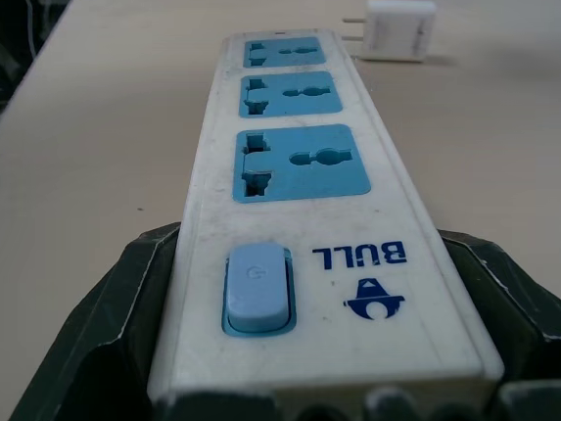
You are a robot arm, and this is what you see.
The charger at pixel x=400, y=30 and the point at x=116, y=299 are 244 millimeters apart.
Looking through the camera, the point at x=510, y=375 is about 63 millimeters away.
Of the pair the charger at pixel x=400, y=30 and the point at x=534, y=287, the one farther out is the charger at pixel x=400, y=30.
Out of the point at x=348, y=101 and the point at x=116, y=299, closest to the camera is the point at x=116, y=299.
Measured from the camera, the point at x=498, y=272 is 71 millimeters away.
